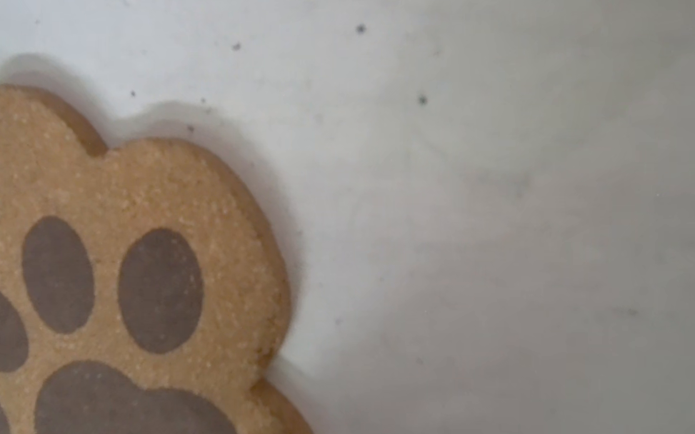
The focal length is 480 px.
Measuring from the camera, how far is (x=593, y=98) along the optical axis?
0.258ft

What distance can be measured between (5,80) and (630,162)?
0.12 metres

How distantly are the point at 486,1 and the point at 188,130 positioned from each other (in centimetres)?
5.5

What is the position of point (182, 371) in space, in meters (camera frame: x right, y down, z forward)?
(-0.034, 0.030, 0.093)

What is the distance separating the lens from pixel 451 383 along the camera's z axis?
0.09 metres

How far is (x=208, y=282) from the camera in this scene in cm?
8.8

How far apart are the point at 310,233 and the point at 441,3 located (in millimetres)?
41

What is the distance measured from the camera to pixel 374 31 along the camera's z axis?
82 millimetres

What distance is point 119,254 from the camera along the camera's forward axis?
0.304 ft

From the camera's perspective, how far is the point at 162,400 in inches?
3.74

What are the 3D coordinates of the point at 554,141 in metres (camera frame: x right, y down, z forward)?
(0.030, -0.010, 0.080)

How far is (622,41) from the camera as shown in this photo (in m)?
0.08

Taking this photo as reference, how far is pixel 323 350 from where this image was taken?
0.09 meters

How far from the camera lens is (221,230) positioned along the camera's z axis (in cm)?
8.7

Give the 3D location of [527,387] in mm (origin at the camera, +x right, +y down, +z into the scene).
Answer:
(29, 27, 86)

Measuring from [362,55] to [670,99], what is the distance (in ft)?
0.14
